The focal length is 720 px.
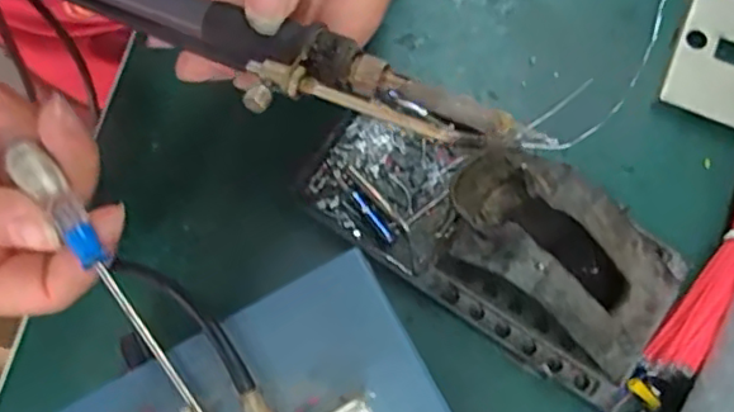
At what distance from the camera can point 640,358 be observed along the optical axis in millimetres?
287

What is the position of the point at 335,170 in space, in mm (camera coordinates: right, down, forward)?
(-14, -15, 317)

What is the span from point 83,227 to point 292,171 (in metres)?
0.097

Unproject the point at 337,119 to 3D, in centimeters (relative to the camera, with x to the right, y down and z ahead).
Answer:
(-1.2, -3.7, 31.3)

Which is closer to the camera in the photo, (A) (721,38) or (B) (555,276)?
(B) (555,276)

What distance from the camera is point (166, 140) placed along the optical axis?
33.1 cm

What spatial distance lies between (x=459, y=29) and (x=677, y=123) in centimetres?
10.9

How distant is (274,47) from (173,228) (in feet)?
0.379

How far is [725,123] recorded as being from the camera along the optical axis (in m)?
0.320

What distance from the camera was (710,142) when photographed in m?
0.322

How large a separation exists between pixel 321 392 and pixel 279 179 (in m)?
0.112

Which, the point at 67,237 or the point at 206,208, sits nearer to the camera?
the point at 67,237

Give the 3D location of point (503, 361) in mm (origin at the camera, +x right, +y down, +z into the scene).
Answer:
(58, 66, 305)

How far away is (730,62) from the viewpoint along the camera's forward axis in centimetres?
32.7

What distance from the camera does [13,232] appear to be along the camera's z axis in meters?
0.241

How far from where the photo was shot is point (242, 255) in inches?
12.35

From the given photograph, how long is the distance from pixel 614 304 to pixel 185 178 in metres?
0.190

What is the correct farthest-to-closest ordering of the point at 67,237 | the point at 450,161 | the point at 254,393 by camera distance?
the point at 450,161 → the point at 67,237 → the point at 254,393

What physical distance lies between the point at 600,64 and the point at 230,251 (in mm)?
188

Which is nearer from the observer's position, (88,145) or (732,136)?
(88,145)

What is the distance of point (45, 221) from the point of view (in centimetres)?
24.0

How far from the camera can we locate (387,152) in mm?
319

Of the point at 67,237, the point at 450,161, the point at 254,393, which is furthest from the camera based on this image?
the point at 450,161
